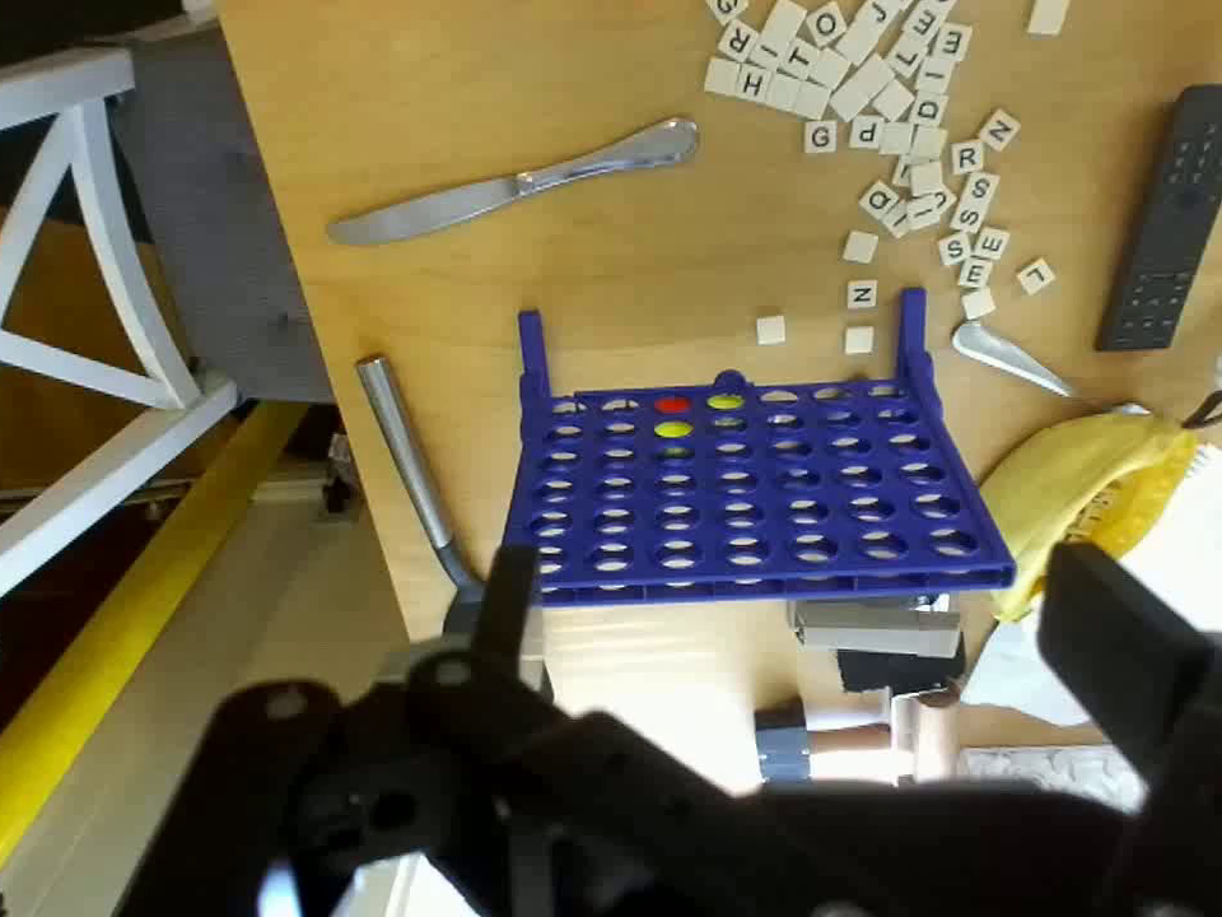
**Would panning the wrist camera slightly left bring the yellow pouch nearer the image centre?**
No

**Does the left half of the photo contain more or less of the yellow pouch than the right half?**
Less

